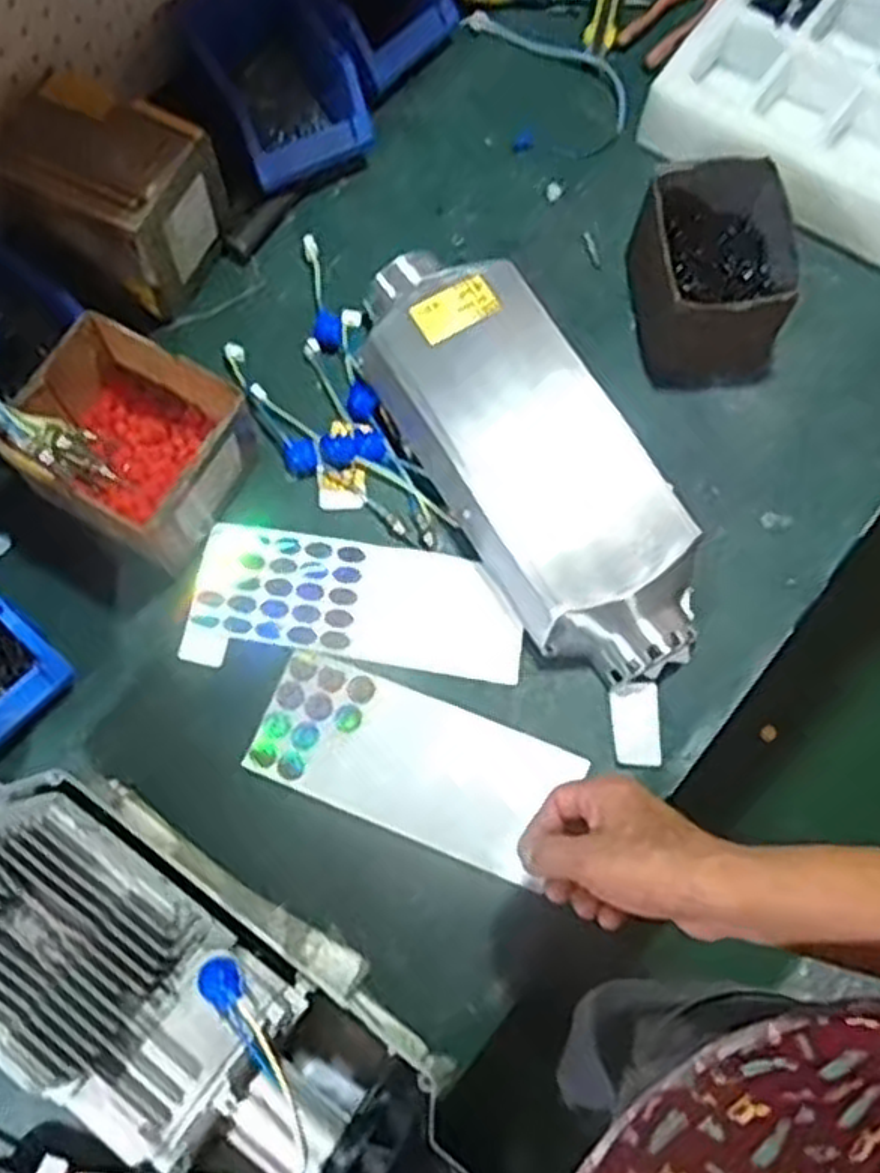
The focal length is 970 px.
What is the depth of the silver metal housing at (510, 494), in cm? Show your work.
Endpoints: (397, 257), (667, 668)
Actual size ~ 39.0 cm
Size in the image = sqrt((667 - 397)**2 + (668 - 257)**2) = 492 px
Depth = focal length * actual size / size in the image = 970 * 39.0 / 492 = 76.9 cm
